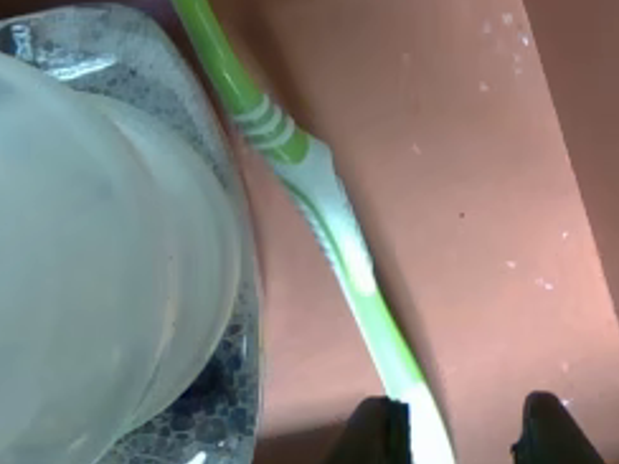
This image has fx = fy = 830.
The distance between the lens and the surface at column 574, row 171 is two hundred twenty-nine millimetres.
Relative to the camera, the surface at column 384, row 341 is deeper than the surface at column 92, row 72 by eighty-nine millimetres.
The depth at the surface at column 528, row 239 is two hundred twenty-eight millimetres.
The estimated depth of the surface at column 488, row 358 from the camera is two hundred twenty-seven millimetres.
The direct distance between the surface at column 92, row 72 and the surface at column 488, row 358 works out to one hundred forty-one millimetres.
